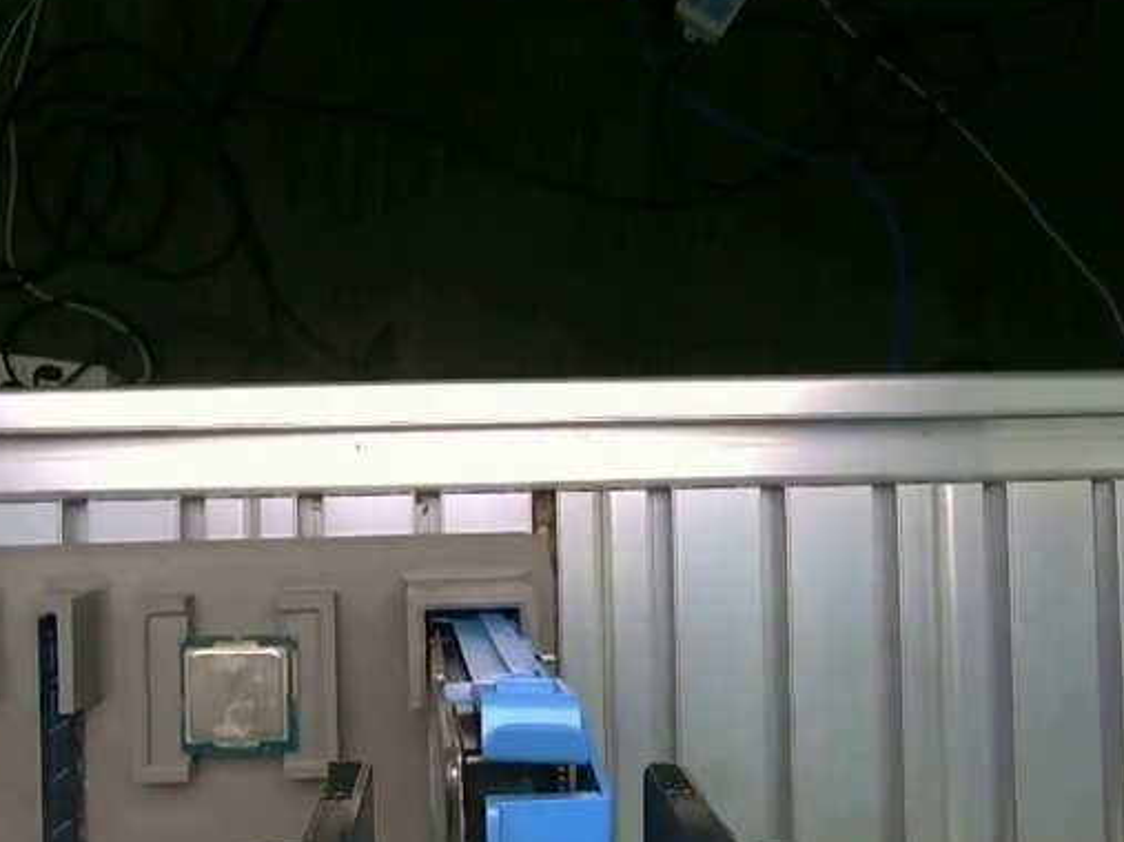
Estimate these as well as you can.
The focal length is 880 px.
Give your best guess for how wide the processor chip is. 1.3 in
